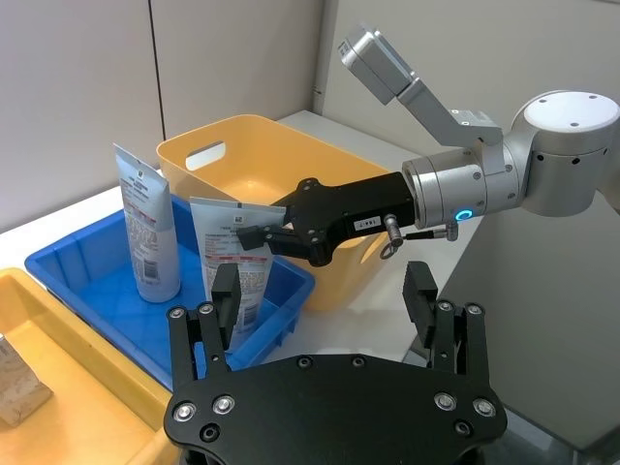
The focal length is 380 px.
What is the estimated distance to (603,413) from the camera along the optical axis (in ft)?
3.24

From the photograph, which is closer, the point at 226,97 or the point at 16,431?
the point at 16,431

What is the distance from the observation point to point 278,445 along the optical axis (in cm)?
10.1

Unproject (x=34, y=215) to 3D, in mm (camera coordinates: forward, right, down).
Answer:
(504, -367, -24)

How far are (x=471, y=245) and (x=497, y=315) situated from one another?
21.8 cm

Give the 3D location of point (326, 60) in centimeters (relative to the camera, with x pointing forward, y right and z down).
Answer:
(90.8, 4.3, -41.3)

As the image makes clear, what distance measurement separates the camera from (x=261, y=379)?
0.386 ft

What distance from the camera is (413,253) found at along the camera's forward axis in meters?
0.59

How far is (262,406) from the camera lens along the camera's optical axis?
11.0 centimetres

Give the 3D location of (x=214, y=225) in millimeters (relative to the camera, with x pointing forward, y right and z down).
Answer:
(284, -71, -6)

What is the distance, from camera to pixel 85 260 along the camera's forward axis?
0.43 meters

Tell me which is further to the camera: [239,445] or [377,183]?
[377,183]

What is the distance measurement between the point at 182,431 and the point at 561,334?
3.528 ft

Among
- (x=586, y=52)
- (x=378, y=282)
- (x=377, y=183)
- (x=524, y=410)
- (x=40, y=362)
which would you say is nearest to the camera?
(x=377, y=183)

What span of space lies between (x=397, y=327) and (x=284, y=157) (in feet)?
0.98

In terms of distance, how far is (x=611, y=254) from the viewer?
30.77 inches

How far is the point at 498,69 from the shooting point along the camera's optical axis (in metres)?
0.73

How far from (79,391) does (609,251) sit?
946mm

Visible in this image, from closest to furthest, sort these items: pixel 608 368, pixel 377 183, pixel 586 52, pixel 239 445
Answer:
pixel 239 445 → pixel 377 183 → pixel 586 52 → pixel 608 368

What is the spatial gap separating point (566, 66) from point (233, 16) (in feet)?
1.93

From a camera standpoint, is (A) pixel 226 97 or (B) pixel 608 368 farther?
(B) pixel 608 368

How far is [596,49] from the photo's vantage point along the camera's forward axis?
0.64 metres

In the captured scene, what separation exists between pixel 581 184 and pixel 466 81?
59.0 centimetres
